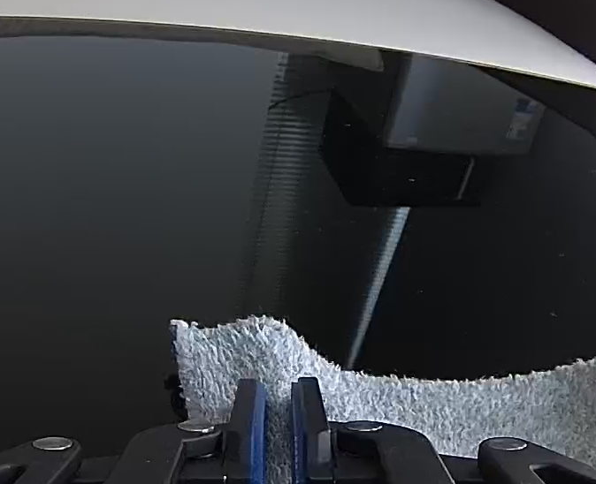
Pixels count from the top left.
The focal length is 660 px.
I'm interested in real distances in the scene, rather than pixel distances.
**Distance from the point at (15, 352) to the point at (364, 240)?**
0.142 meters

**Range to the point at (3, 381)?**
0.170 meters

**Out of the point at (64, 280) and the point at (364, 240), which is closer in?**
the point at (64, 280)

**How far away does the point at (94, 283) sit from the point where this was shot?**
0.209 meters

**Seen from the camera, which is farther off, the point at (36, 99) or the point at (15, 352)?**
the point at (36, 99)

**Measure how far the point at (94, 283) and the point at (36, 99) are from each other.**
0.127 meters

